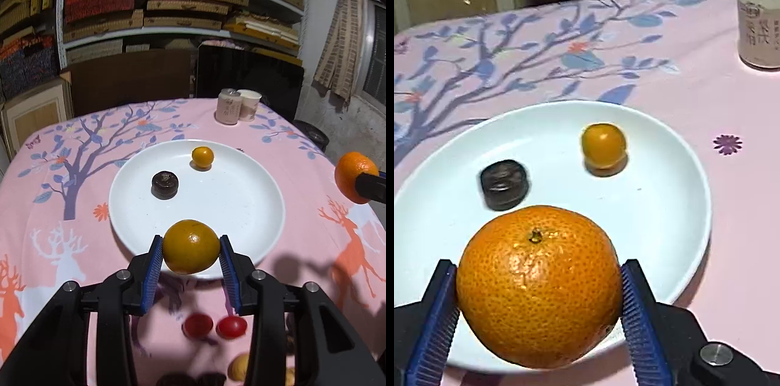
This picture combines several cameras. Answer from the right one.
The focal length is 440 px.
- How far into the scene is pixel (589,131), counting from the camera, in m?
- 0.357 metres
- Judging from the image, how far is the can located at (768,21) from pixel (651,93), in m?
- 0.146 metres
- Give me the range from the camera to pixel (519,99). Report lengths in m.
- 0.484 metres
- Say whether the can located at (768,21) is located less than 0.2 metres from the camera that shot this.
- No
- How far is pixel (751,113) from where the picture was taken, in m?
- 0.394 metres
